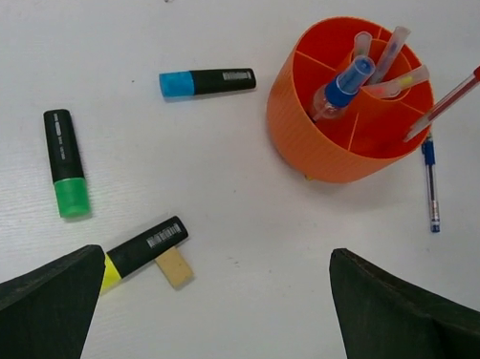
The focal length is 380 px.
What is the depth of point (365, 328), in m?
0.109
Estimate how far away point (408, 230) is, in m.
0.421
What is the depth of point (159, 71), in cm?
39.8
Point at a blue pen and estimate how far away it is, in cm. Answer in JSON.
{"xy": [428, 157], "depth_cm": 44.7}
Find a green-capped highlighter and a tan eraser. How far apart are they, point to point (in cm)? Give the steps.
Green-capped highlighter: pixel (65, 161), depth: about 33.7 cm
Tan eraser: pixel (171, 263), depth: about 34.2 cm
Difference across the image: about 13.3 cm
Depth difference = 34.2 - 33.7 = 0.5 cm
Distance = sqrt(difference across the image^2 + depth difference^2) = sqrt(13.3^2 + 0.5^2) = 13.3 cm
